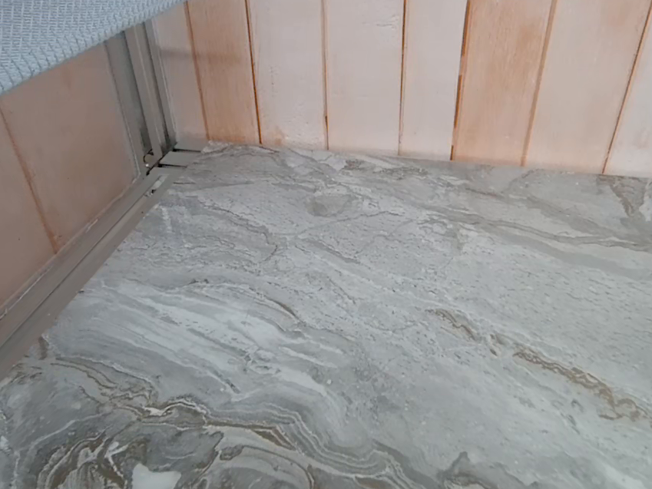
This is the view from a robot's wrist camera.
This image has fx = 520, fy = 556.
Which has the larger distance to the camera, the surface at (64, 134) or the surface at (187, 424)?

surface at (64, 134)

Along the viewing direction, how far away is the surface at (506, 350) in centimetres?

27.0

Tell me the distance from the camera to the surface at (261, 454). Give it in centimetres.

23.2

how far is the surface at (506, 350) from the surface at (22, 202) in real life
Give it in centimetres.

35.2

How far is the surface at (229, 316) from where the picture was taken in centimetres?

30.2

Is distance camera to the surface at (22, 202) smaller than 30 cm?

no

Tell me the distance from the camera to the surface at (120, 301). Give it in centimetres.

31.7

